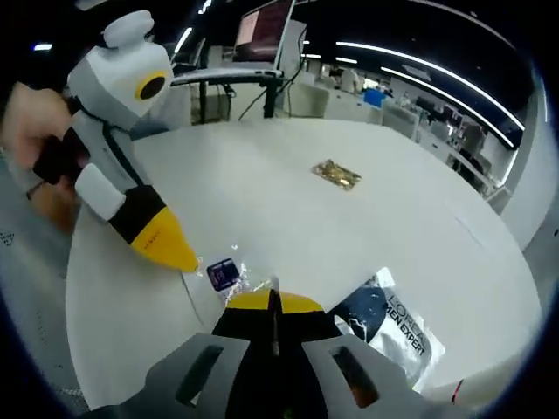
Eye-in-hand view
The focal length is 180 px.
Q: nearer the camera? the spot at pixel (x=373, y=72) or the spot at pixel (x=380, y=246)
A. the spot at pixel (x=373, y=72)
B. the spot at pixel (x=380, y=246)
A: B
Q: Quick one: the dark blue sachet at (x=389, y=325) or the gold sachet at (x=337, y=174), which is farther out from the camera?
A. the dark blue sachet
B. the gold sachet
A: B
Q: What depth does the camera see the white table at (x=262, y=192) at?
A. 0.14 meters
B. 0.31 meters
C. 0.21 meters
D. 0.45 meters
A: C
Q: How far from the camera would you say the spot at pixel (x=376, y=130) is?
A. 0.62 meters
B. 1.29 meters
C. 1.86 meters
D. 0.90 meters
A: A
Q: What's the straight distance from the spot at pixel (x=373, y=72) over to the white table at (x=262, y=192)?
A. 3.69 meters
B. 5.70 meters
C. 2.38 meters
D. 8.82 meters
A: B
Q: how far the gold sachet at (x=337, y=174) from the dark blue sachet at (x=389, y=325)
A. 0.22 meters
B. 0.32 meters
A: A
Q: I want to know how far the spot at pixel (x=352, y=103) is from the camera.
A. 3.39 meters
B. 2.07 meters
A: B
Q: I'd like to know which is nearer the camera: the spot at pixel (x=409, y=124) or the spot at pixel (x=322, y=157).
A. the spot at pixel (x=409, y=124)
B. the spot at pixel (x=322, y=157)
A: B
